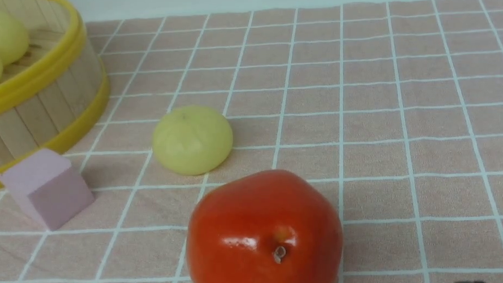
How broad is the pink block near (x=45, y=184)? ~4.1 cm
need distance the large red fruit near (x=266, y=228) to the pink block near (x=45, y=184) ~17.3 cm
